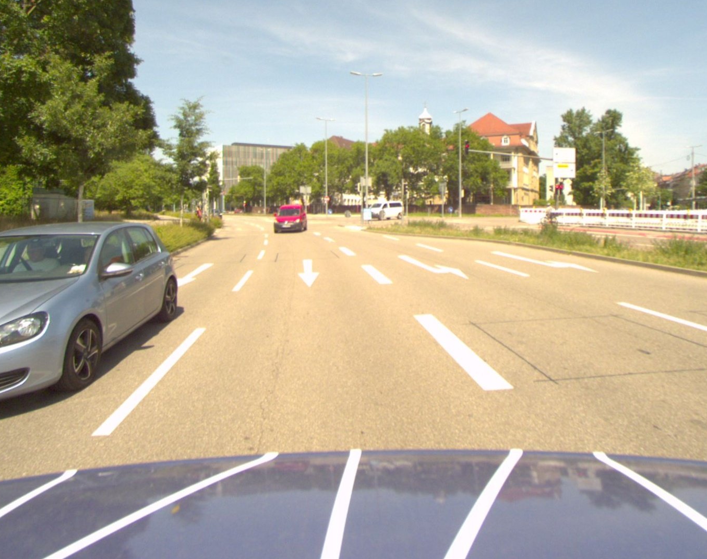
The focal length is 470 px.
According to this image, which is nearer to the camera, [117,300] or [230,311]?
[117,300]

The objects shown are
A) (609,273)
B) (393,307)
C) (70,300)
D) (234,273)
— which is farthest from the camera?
(234,273)

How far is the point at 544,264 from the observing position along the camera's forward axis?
13001 mm

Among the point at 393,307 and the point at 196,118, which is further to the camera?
the point at 196,118

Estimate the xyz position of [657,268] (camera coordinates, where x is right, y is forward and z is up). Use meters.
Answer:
(6.80, 10.67, 0.29)

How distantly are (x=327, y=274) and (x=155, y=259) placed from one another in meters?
5.87

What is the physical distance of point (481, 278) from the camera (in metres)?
11.0

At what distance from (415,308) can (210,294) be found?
14.3 feet

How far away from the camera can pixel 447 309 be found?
795 centimetres

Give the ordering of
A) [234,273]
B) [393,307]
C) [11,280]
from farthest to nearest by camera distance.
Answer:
[234,273], [393,307], [11,280]

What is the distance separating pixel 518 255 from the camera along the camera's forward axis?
15211 mm

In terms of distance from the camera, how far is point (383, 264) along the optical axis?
45.5 feet

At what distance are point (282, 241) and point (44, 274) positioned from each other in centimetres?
1820

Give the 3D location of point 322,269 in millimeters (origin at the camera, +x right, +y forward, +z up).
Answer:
(-866, 13043, 319)

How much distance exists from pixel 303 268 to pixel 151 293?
24.2 ft

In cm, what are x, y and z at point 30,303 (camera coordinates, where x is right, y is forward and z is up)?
(-289, 432, -20)

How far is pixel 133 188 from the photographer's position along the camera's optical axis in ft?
175

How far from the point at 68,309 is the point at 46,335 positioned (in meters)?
0.45

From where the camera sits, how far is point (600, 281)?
33.1 feet

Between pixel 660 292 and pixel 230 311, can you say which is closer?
pixel 230 311

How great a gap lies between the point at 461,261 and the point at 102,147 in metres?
9.83

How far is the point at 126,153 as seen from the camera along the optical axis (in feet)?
39.3

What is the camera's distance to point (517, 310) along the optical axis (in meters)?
7.70
